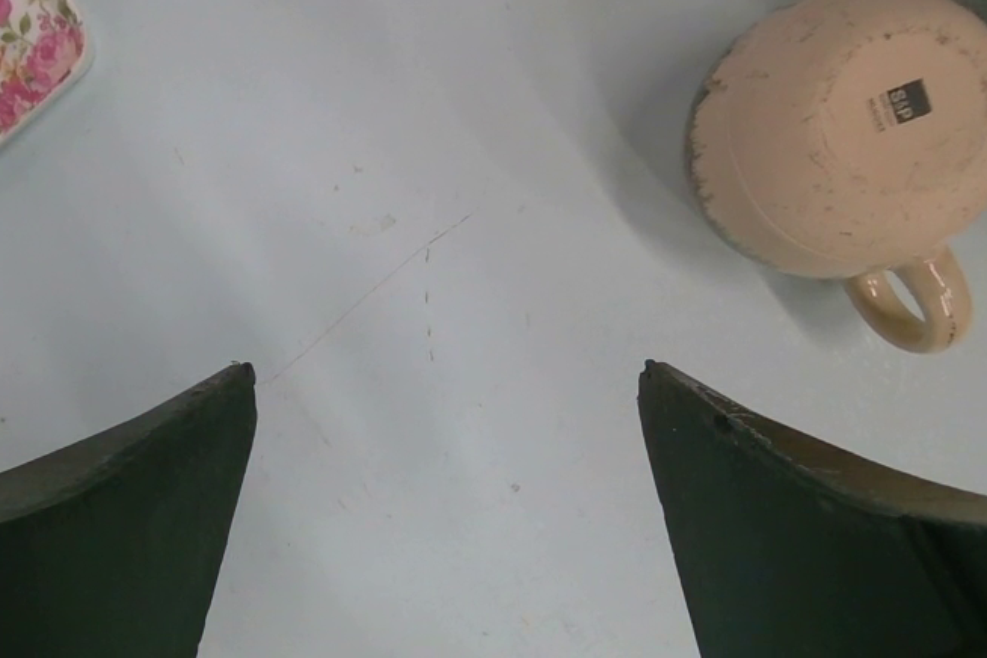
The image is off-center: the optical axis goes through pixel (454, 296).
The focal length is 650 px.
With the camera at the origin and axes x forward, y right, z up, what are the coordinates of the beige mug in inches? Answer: (7.6, 4.8, 2.2)
